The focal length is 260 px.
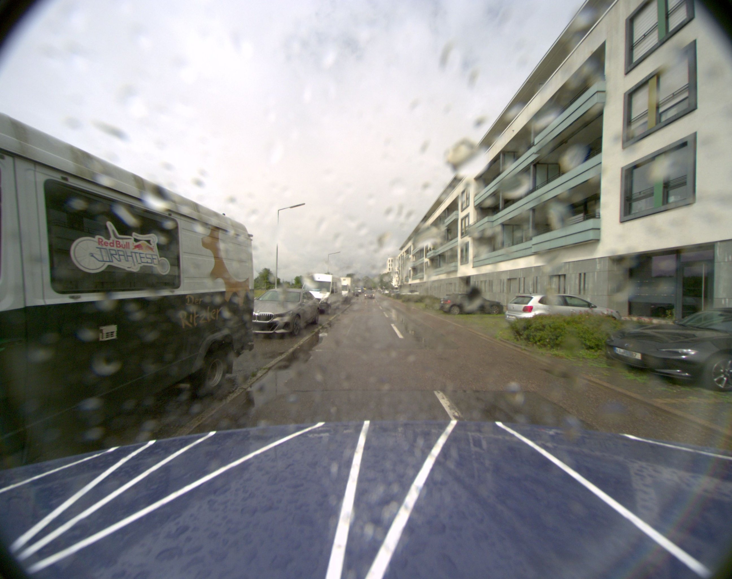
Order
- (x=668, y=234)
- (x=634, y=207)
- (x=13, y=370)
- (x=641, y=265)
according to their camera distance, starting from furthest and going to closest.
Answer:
(x=641, y=265) → (x=634, y=207) → (x=668, y=234) → (x=13, y=370)

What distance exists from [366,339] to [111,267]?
6.85m

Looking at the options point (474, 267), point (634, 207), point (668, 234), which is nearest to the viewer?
point (668, 234)

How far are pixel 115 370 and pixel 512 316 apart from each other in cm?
1120

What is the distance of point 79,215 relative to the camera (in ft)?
6.27

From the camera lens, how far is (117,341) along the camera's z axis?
7.24 ft

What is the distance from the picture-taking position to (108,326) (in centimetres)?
213

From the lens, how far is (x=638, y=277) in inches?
508

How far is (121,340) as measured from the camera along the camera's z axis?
2233 mm

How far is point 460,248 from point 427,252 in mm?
20290

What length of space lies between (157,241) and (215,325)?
2353 mm

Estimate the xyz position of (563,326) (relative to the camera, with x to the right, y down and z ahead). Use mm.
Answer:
(5134, 879, 6740)

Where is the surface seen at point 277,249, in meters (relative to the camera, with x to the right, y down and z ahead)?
(-7.77, -3.66, 22.22)

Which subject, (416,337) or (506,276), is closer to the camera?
(416,337)

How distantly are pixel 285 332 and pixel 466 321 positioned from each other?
9781mm

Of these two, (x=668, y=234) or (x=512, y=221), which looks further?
(x=512, y=221)

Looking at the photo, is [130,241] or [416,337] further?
[416,337]

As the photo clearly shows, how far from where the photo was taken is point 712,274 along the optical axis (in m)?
9.89

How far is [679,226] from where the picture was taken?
1006 cm

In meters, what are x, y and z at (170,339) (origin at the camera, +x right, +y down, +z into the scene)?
(-2.14, 0.52, 2.80)

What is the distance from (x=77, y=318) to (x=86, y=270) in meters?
0.37

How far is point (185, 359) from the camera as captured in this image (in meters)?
3.08

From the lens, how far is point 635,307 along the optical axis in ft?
42.5
